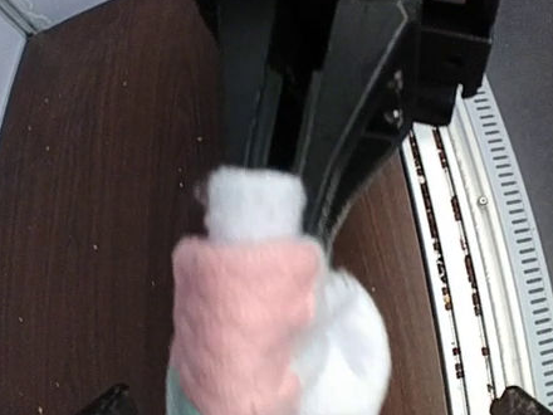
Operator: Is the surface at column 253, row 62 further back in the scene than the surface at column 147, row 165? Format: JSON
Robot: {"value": false}
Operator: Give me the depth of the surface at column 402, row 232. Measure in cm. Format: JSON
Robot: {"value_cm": 44.1}
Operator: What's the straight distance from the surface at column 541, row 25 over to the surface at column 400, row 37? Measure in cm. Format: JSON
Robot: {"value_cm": 53.8}
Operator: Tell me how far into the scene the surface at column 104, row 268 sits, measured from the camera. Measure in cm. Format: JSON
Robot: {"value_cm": 53.3}
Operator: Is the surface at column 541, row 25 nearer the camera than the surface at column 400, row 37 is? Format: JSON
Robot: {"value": false}
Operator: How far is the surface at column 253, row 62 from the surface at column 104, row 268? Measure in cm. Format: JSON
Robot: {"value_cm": 49.4}
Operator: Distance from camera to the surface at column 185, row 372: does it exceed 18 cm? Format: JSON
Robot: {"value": false}
